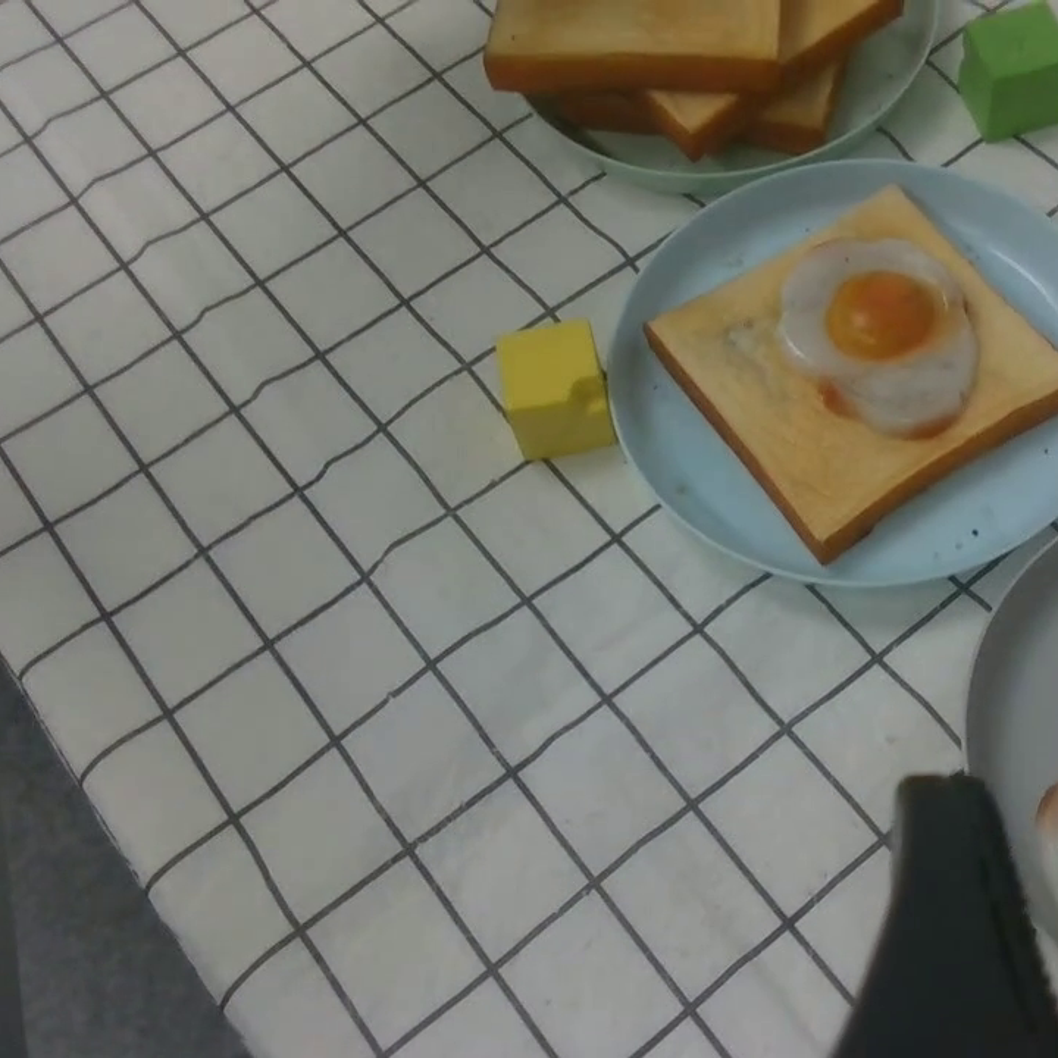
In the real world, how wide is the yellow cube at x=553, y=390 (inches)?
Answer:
1.5 in
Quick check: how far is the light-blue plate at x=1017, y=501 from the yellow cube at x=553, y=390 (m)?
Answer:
0.169 m
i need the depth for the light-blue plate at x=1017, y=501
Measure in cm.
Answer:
47.0 cm
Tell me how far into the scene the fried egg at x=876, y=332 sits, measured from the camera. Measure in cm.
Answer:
47.9 cm
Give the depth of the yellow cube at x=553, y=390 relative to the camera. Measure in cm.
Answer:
47.2 cm
